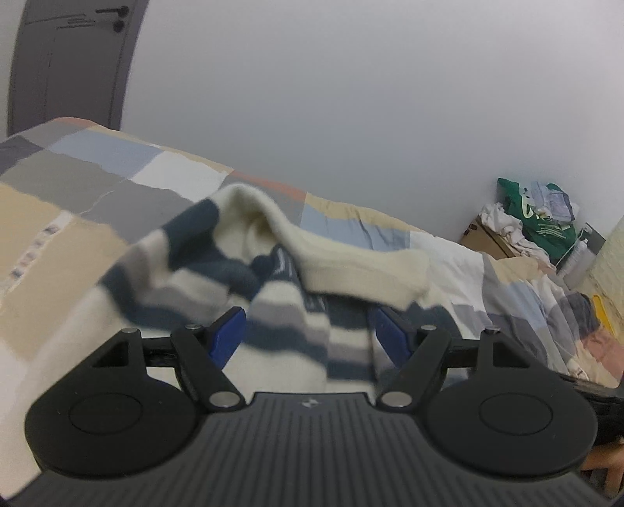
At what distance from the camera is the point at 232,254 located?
14.77 inches

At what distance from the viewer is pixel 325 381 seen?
0.871 ft

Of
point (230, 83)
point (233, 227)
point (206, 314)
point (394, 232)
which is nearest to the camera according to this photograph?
point (206, 314)

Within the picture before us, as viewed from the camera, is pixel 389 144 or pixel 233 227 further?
pixel 389 144

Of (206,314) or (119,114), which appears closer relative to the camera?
(206,314)

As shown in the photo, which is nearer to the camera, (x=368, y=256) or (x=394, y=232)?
(x=368, y=256)

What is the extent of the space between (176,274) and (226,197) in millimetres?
119

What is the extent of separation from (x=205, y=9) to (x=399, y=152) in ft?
3.110

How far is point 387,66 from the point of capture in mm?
859

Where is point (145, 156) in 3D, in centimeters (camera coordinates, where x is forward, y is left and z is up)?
(53.9, 36.7, 20.1)

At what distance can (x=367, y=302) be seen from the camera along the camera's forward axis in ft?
1.283

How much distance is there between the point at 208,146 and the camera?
1046mm

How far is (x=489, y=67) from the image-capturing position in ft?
2.622

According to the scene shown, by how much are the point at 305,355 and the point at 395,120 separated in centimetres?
97.0

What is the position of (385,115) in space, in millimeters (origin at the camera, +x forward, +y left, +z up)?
(963, -280, 489)

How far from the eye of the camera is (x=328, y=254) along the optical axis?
1.257ft

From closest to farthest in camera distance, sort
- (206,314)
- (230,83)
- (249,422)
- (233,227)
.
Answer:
(249,422) < (206,314) < (233,227) < (230,83)

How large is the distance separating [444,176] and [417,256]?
2.466ft

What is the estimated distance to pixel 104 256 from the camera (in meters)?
0.302

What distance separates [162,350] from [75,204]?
0.432m

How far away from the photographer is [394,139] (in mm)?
1012

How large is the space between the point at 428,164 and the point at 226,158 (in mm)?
812

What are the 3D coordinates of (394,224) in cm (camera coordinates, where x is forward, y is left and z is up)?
(58.5, -17.7, 4.8)
